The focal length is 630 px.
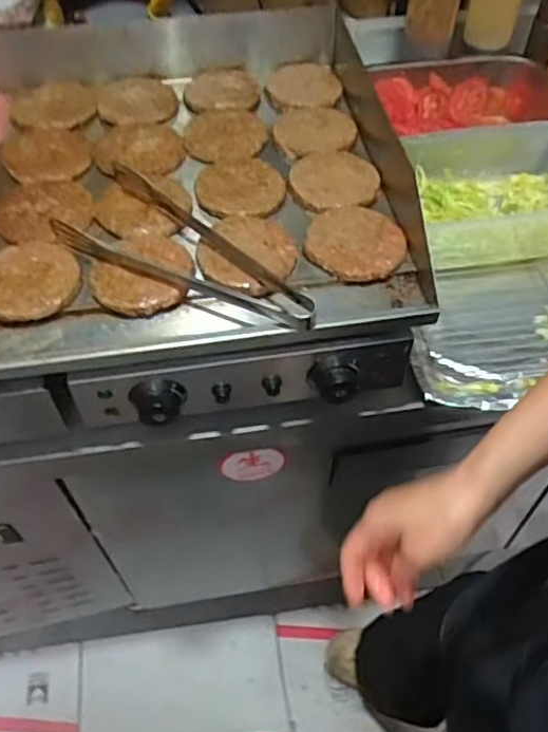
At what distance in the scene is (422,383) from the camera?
2.373ft

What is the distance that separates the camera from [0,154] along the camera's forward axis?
28.06 inches

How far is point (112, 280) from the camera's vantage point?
0.603 metres

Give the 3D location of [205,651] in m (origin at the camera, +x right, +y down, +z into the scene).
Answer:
(-0.134, 0.558, 1.240)

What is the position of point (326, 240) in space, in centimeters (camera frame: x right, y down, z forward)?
(5.4, -12.8, 64.6)

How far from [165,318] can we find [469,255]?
42.4 cm

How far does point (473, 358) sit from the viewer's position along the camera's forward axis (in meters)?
0.750

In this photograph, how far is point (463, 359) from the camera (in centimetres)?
74.9

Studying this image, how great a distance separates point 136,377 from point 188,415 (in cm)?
7.6

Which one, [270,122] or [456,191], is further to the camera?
[456,191]

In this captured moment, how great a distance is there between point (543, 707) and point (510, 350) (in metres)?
0.417

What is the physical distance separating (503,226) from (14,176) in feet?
1.910

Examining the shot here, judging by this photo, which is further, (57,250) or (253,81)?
(253,81)

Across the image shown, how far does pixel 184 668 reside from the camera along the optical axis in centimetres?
122.5

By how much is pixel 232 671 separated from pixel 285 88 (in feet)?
3.405

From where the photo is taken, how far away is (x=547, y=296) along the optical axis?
2.634 feet

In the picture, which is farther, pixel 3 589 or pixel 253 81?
pixel 3 589

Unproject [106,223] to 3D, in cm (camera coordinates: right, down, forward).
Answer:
(-17.5, -14.9, 66.1)

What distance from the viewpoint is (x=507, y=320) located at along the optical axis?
779 millimetres

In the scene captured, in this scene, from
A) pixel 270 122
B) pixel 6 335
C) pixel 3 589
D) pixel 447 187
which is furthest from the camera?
pixel 3 589

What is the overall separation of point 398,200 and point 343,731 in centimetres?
98.8

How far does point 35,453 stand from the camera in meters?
0.676

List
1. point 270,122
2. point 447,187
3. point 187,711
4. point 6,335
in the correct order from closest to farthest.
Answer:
point 6,335
point 270,122
point 447,187
point 187,711
